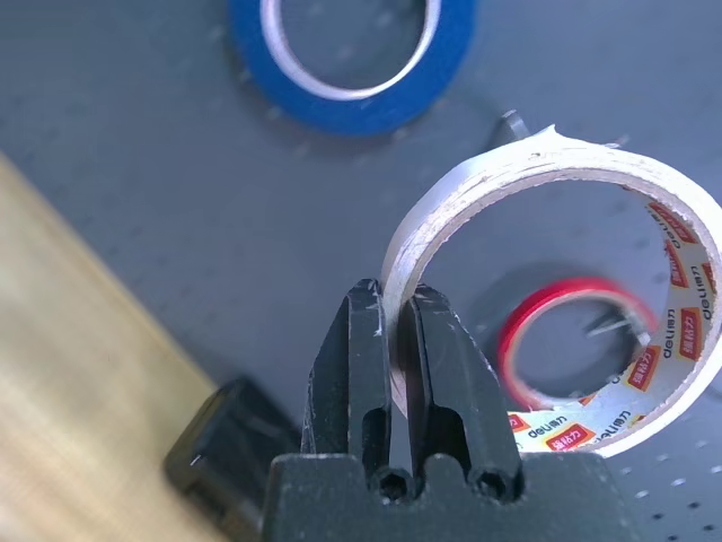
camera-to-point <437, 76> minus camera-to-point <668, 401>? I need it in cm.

roughly 9.7 centimetres

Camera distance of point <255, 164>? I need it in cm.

roughly 25.5 centimetres

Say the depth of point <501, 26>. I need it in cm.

roughly 21.3 centimetres

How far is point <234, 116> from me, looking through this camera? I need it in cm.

roughly 24.7 centimetres

